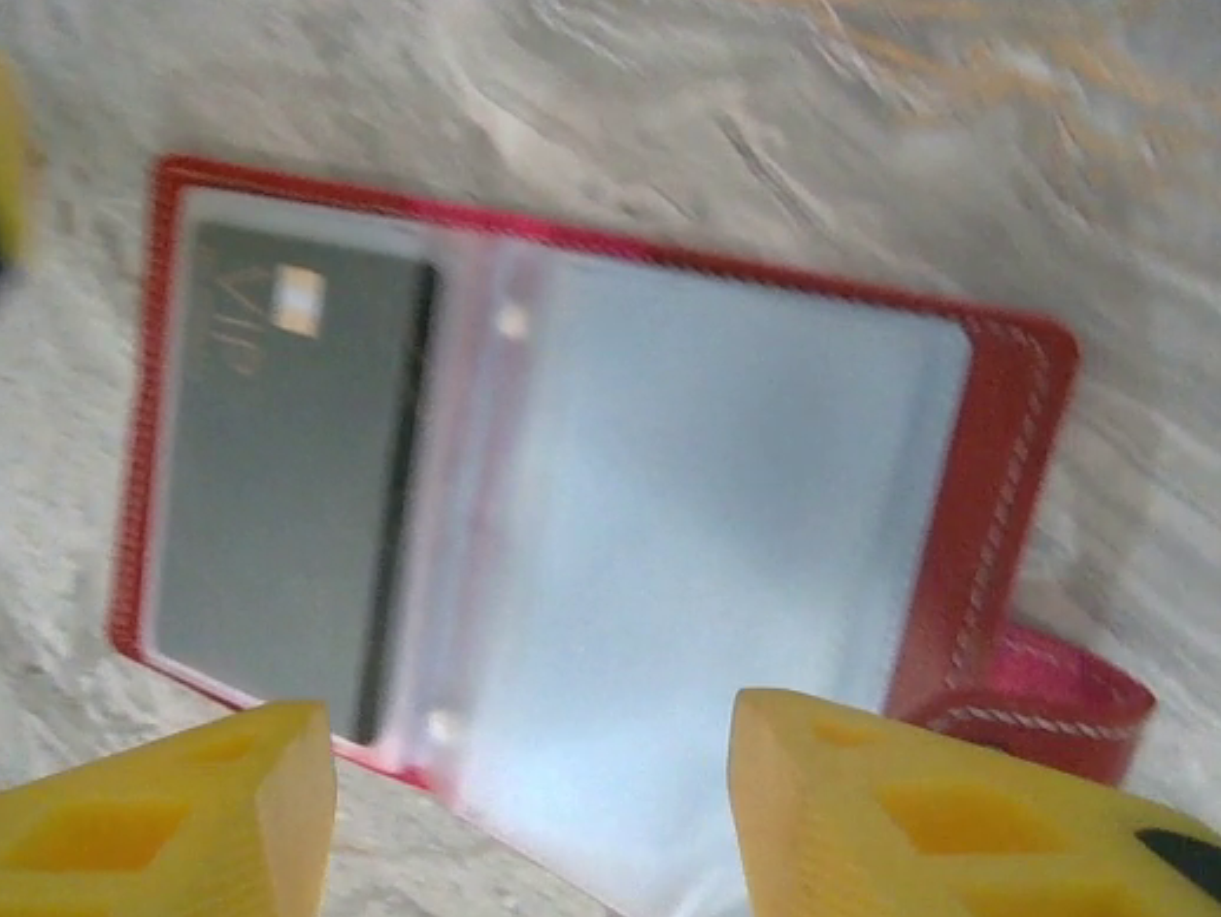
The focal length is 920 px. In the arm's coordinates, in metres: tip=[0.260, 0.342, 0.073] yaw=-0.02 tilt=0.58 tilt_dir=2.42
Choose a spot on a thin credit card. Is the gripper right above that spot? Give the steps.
Thin credit card: at (300, 347)
Spot straight below the gripper: (687, 595)
Gap right in the picture: about -0.065 m
Gap up in the picture: about 0.038 m
Picture right, in the arm's axes = (cos(yaw), sin(yaw)) = (cos(-0.02), sin(-0.02)) = (1.000, -0.020)
Picture up, in the arm's axes = (-sin(yaw), cos(yaw)) = (0.020, 1.000)
Move = gap right * picture right + gap up * picture up = -0.065 * (1.000, -0.020) + 0.038 * (0.020, 1.000) = (-0.064, 0.039) m
New position = tip + move = (0.260, 0.342) + (-0.064, 0.039) = (0.196, 0.381) m
Length of the move = sqrt((-0.064)^2 + 0.039^2) = 0.075 m
Lined up (within 0.02 m)? 0.075 >= 0.02, so no
